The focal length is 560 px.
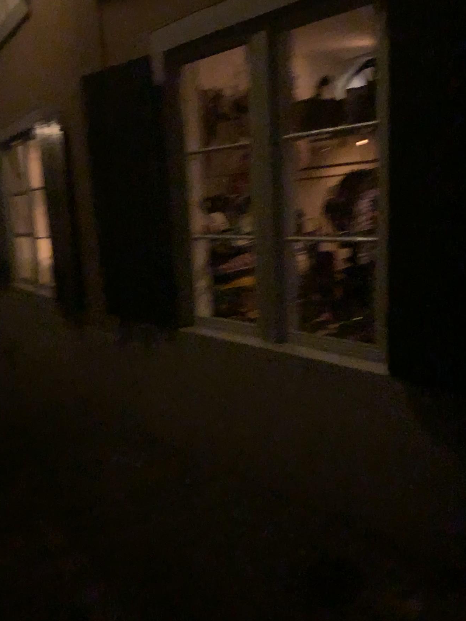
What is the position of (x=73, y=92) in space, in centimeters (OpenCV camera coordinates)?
(-113, -155, 395)

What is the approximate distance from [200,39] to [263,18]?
446 mm

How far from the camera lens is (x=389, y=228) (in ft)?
7.09

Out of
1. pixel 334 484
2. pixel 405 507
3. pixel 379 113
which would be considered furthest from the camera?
pixel 334 484

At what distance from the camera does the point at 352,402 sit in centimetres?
249

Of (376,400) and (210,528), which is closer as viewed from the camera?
(376,400)

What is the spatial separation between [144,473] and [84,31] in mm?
2838

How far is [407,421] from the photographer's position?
2.29 meters

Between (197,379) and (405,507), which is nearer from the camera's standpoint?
(405,507)

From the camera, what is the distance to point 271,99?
2.62 m

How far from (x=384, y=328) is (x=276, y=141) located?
1.05m

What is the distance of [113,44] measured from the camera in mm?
3352

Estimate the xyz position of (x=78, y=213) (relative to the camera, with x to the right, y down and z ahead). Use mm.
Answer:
(-1182, -747, 4302)

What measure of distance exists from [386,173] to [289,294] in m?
0.83

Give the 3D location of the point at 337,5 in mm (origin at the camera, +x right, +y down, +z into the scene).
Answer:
(430, -1264, 2288)

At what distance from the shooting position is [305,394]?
269 cm

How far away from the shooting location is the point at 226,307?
3474 millimetres

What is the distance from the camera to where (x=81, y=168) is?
4074mm

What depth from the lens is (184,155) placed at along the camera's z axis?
3.13 m

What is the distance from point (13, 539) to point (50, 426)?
143 cm

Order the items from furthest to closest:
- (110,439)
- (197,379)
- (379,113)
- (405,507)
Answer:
1. (110,439)
2. (197,379)
3. (405,507)
4. (379,113)

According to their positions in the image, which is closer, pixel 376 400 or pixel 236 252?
pixel 376 400

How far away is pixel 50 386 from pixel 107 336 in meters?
1.15
